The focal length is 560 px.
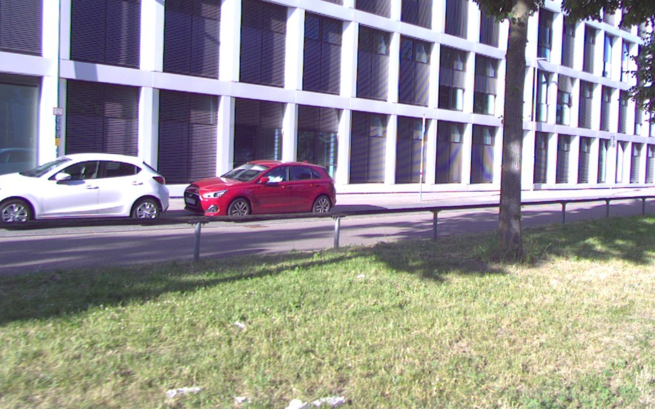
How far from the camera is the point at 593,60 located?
1374 inches

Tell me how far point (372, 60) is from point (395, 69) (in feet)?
3.76

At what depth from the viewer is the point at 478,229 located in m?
13.4

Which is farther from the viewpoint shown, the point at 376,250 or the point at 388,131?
the point at 388,131

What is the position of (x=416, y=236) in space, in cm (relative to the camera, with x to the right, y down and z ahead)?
(192, 65, 1202)

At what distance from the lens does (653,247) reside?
32.6ft

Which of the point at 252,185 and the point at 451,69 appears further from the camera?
the point at 451,69

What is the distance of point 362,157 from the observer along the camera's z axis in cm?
2302

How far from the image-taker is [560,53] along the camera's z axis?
31.9 metres

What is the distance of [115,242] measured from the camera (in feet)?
34.3

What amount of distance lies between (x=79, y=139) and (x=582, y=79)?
29.5 m

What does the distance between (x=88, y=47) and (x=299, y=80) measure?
7.33 meters

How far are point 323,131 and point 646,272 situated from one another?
15070mm

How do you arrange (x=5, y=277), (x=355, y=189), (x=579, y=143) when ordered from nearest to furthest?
1. (x=5, y=277)
2. (x=355, y=189)
3. (x=579, y=143)

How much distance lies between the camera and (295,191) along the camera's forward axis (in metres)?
14.8

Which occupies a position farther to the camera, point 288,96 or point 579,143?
point 579,143

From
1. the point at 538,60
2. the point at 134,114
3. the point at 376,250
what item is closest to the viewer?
the point at 376,250

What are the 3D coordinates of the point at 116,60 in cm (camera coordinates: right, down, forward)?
(-630, -415, 1648)

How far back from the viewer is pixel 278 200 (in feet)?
47.6

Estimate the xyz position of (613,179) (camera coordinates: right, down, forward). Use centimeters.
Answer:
(1950, -163, 3753)

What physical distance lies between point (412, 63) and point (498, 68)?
6.69 m

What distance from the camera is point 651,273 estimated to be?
7.58 meters

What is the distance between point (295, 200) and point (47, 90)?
24.2ft
